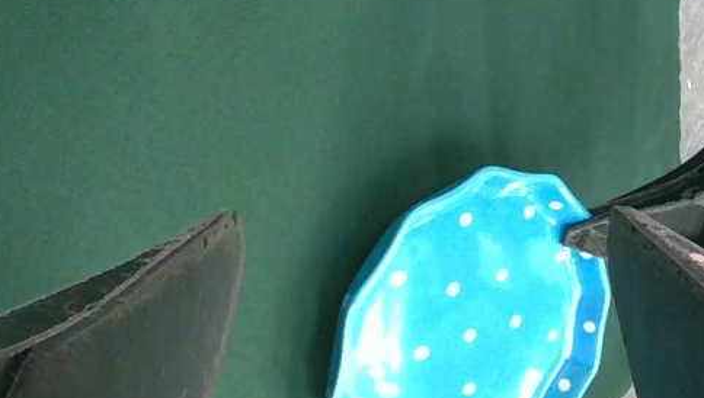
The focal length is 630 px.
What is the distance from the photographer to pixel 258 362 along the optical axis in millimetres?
295

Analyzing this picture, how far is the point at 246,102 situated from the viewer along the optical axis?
264mm

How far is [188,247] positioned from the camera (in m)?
0.123

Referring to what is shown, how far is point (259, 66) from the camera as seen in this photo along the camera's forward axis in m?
0.263

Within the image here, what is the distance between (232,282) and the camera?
5.82 inches

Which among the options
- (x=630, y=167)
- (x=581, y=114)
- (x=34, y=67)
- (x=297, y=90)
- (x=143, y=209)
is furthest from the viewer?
(x=630, y=167)

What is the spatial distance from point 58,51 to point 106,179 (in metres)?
0.047

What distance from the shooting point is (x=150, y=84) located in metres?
0.236

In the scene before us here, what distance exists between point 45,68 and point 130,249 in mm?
71

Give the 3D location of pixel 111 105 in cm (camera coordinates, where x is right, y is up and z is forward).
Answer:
(-8.3, 3.3, 22.9)

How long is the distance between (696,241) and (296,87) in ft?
0.776

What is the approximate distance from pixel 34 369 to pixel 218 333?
2.47 inches

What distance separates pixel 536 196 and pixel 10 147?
255 mm

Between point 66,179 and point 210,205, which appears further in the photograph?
point 210,205

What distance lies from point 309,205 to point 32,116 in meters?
0.121

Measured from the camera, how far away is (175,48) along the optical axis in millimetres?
237

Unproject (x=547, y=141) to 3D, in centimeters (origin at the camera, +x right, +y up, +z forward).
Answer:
(13.5, 3.9, 41.8)

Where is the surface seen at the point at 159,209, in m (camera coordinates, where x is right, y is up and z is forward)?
(-0.072, -0.004, 0.251)

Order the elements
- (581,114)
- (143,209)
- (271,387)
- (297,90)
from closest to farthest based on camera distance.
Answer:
(143,209) < (297,90) < (271,387) < (581,114)

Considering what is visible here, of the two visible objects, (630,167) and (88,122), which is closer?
(88,122)

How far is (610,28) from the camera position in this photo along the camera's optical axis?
1.482 ft

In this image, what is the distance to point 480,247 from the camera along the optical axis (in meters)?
0.349
